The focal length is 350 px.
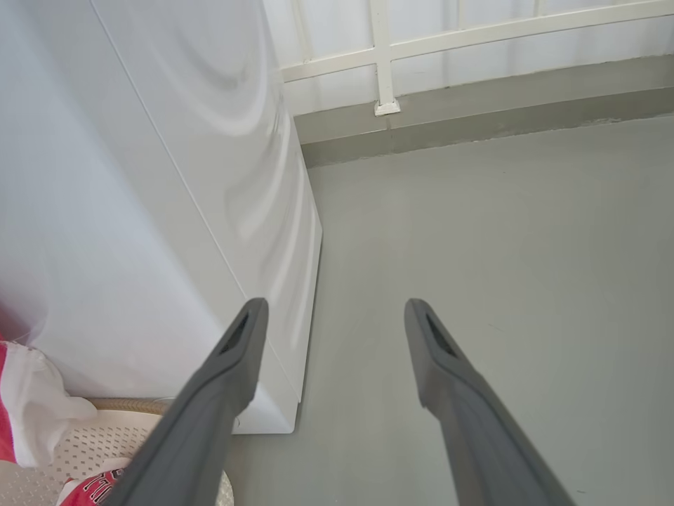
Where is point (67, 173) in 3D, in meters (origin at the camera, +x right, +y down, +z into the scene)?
(-0.155, -0.046, 0.194)

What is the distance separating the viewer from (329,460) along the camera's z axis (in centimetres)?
41.8

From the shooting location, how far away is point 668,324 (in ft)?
1.573

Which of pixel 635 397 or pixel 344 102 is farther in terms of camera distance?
pixel 344 102

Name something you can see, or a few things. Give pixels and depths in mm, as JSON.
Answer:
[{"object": "pale railing", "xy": [381, 55], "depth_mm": 1010}]

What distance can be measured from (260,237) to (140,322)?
0.530ft

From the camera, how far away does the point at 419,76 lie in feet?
3.807

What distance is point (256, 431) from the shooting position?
1.389ft

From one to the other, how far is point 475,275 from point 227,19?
523mm

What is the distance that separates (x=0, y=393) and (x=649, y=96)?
1383mm

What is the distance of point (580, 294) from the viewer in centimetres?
54.9

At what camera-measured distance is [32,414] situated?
11.85 inches

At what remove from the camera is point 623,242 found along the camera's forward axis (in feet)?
2.023

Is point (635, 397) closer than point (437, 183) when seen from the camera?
Yes

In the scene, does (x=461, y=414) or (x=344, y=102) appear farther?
(x=344, y=102)

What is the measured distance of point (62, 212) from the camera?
212 millimetres

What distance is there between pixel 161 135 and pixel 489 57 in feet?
3.886

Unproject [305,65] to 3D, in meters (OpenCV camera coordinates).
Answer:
(-0.094, -0.546, 1.051)
